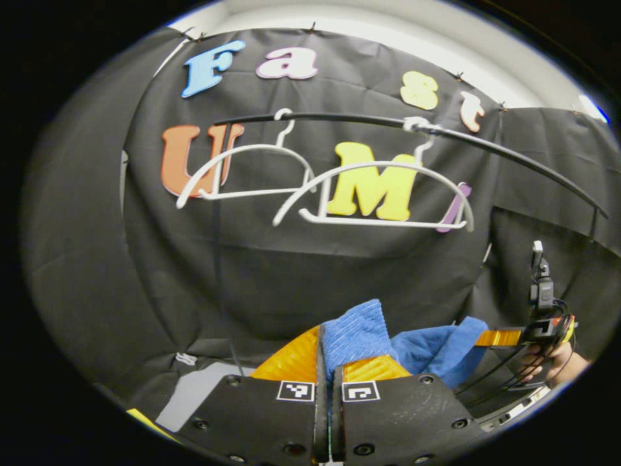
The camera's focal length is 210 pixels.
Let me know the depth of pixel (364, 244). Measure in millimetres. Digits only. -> 747
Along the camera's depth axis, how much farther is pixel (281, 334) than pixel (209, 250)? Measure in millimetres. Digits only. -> 174
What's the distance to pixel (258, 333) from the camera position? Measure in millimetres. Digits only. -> 892
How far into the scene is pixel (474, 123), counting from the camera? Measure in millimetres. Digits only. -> 598
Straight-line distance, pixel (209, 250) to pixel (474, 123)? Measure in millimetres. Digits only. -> 1315
